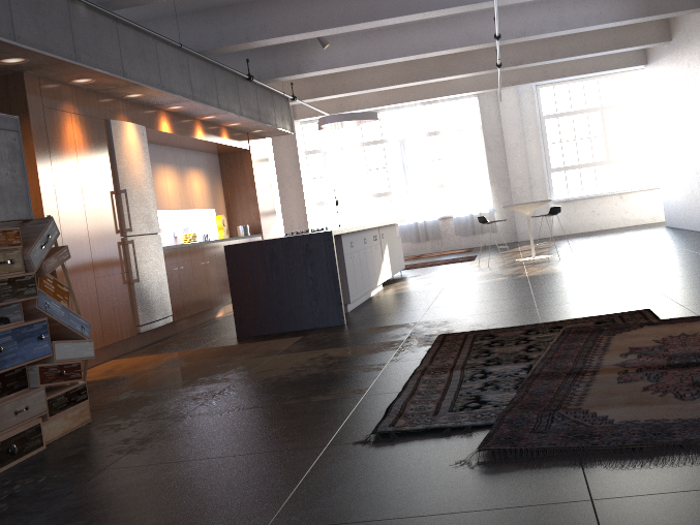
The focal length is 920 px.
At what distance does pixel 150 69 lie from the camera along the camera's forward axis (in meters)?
9.71

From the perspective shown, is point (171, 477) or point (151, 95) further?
point (151, 95)

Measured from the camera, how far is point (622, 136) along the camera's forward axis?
22121 mm

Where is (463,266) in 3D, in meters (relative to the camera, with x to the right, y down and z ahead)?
(1.98, 0.06, 15.89)

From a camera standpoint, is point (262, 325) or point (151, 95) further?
point (151, 95)

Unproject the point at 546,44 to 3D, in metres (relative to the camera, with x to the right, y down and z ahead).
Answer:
(3.61, -4.00, 16.60)

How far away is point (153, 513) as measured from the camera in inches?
141

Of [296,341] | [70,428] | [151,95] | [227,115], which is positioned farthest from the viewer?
[227,115]

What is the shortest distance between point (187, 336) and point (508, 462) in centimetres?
730

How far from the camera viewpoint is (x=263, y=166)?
51.2ft

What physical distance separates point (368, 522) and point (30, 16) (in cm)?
570

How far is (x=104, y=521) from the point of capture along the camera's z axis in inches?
141

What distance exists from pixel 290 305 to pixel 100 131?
2646mm

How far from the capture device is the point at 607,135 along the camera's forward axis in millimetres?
22190

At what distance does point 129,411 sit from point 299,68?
9453 mm

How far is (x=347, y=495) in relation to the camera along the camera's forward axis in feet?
11.2

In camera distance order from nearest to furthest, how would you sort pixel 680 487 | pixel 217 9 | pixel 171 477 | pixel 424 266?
1. pixel 680 487
2. pixel 171 477
3. pixel 217 9
4. pixel 424 266

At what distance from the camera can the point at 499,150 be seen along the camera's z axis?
22.4m

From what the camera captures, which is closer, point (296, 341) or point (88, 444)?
point (88, 444)

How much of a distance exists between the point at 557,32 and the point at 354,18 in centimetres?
401

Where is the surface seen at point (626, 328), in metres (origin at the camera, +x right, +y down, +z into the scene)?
(1.91, 0.45, 6.27)

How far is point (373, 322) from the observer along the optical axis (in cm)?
905

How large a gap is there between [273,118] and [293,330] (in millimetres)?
6209
